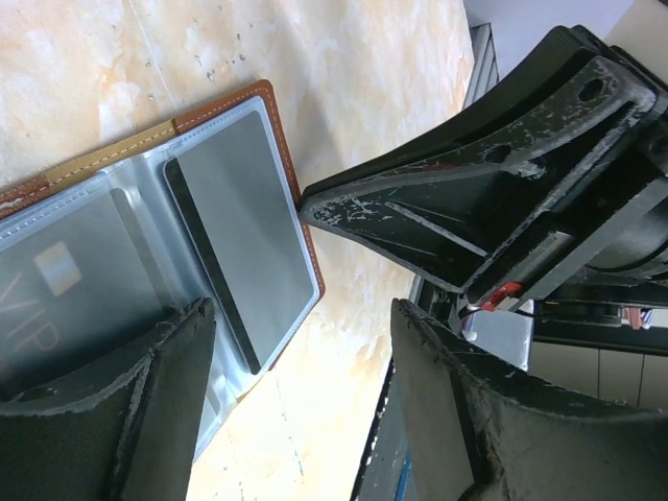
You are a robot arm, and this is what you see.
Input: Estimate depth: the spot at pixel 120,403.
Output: The spot at pixel 120,403 sits about 71 mm away.
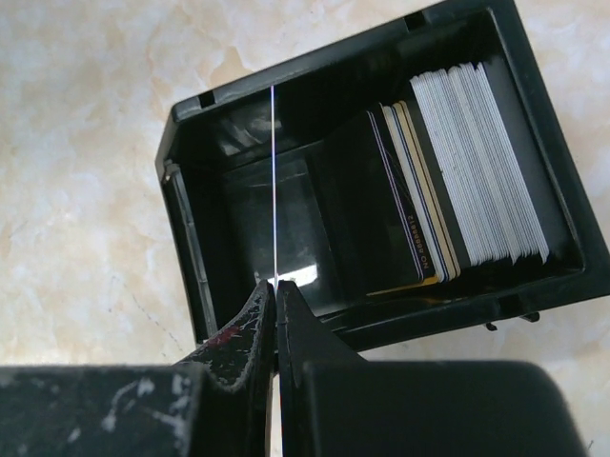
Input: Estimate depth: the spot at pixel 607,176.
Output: The spot at pixel 607,176 sits about 211 mm away.
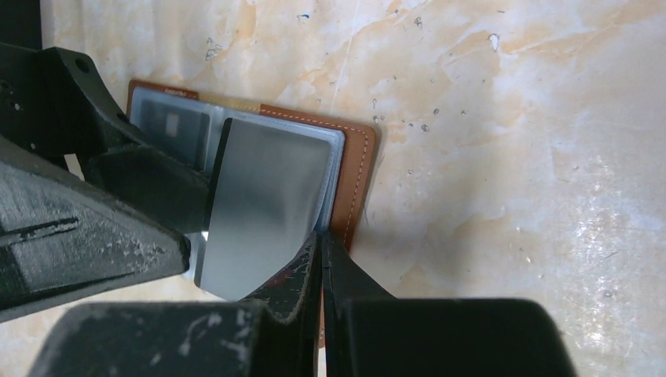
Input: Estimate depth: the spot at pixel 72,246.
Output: The spot at pixel 72,246 sits about 108 mm away.
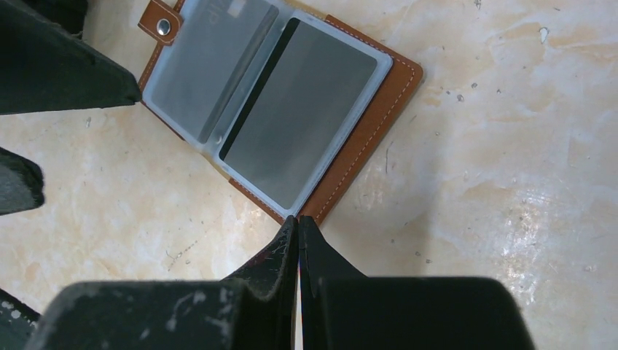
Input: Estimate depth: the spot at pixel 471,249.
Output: The spot at pixel 471,249 sits about 139 mm away.
